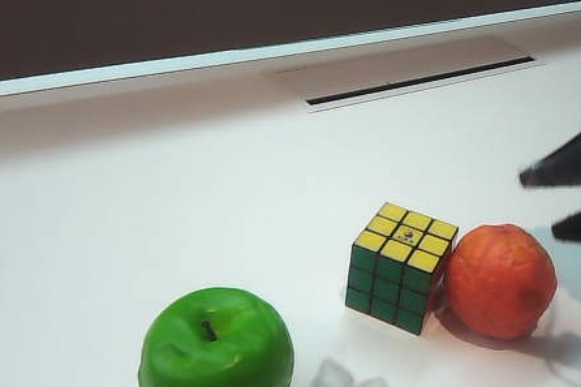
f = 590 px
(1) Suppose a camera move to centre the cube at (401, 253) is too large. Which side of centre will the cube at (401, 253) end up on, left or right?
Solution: left
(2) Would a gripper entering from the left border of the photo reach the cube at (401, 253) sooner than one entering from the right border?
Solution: no
